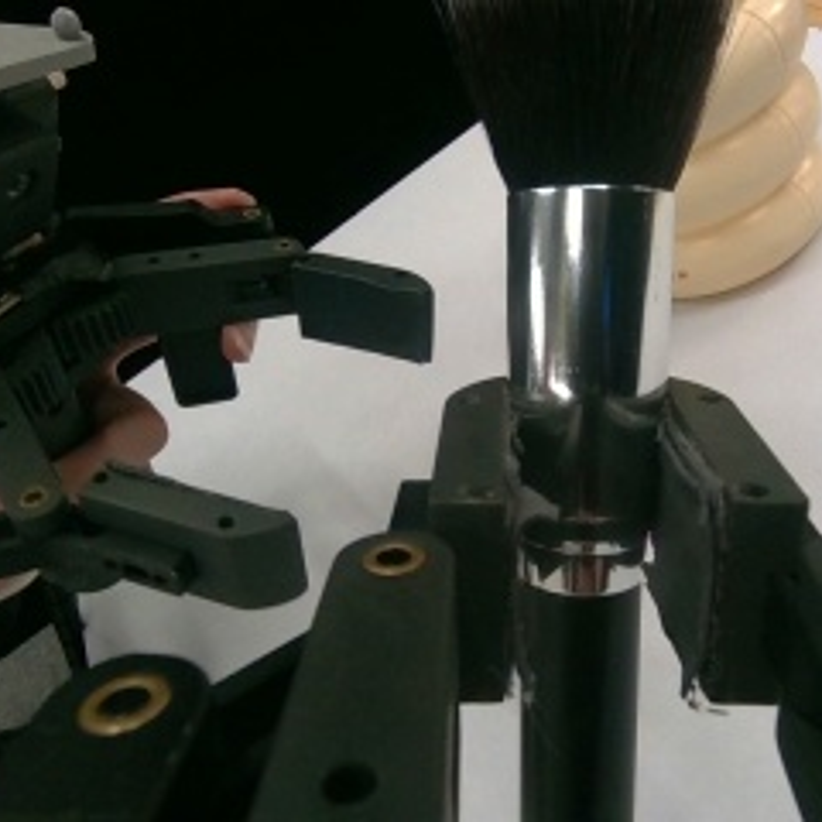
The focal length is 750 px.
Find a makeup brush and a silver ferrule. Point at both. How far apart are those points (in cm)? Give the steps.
Makeup brush: pixel (587, 70), depth ≈ 7.6 cm
Silver ferrule: pixel (590, 231), depth ≈ 8.3 cm
Offset across the image ≈ 1.5 cm
Depth offset = 8.3 - 7.6 = 0.7 cm
Distance = sqrt(offset across the image^2 + depth offset^2) = sqrt(1.5^2 + 0.7^2) = 1.7 cm
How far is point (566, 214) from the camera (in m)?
0.083
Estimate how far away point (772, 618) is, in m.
0.074
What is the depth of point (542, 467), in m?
0.087
